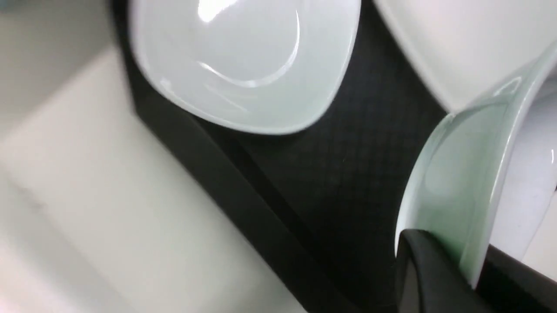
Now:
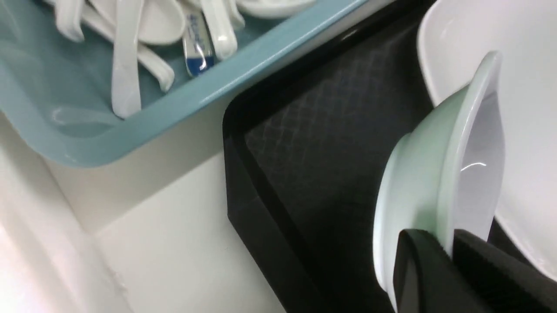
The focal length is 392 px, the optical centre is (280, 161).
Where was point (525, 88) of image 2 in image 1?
out of view
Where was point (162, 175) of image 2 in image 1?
[66, 80]
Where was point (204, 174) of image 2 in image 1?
[116, 74]
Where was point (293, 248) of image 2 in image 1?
[221, 142]
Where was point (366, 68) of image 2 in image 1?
out of view
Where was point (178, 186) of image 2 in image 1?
[88, 90]
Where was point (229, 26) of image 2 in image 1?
out of view
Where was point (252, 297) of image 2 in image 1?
[189, 201]
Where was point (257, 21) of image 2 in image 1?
out of view
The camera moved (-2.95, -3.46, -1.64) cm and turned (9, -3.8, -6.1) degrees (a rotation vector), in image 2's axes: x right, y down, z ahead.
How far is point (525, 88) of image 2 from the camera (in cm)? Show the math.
In image 1: out of view, so can't triangulate
Depth by eye ≈ 30.3 cm
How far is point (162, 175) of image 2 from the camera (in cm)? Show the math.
In image 1: (66, 80)
Lens distortion: small
Without the rotation = (66, 80) rotated by (-9, 3.8, 6.1) degrees = (109, 125)
Disparity in x = 109 − 162 = -53 px
Pixels from centre = 109 − 280 = -171 px
Depth = (focal length × move right − pixels from centre × move ahead) ÷ disparity = (392 × (-2.95) − (-171) × (-1.64)) ÷ (-53) = (-1156.4 − 280.44) ÷ (-53) = -1436.84 ÷ (-53) = 27.1 cm
